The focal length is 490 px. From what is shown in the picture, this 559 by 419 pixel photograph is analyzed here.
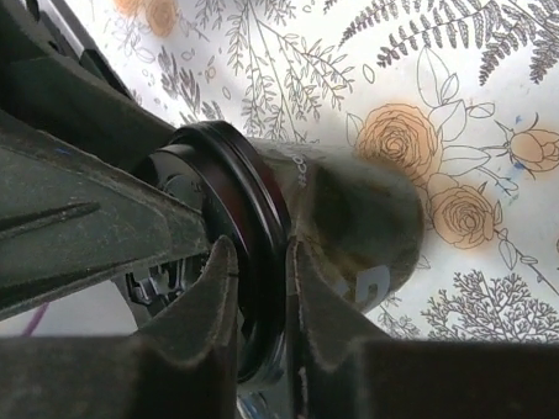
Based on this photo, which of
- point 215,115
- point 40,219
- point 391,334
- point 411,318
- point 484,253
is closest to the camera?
point 391,334

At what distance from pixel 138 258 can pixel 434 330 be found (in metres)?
0.141

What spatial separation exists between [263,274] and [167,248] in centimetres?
3.1

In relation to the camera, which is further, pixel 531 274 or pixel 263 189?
pixel 531 274

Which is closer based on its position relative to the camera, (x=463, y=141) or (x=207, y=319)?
(x=207, y=319)

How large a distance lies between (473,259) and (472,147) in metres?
0.047

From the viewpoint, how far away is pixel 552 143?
17.8 centimetres

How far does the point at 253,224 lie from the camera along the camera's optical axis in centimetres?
13.6

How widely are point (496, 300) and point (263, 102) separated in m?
0.147

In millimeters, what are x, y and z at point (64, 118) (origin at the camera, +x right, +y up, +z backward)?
(-87, 37, -192)

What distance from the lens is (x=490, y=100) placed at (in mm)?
188

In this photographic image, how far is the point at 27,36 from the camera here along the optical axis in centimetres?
17.8

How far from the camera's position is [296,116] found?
24.6cm

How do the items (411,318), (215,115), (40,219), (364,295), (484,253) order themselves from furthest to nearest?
(215,115) > (411,318) > (484,253) > (364,295) > (40,219)

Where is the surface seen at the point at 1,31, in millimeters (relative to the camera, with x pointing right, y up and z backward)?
(-105, 67, -177)

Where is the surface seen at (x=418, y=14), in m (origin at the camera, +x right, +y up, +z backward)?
(0.058, 0.081, -0.198)

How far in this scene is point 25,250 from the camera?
141 millimetres

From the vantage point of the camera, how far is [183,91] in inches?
11.63

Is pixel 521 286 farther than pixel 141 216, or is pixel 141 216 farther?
pixel 521 286

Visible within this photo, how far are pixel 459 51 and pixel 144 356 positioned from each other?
0.187 m

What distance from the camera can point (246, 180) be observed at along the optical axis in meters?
0.135

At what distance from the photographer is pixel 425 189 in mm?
212
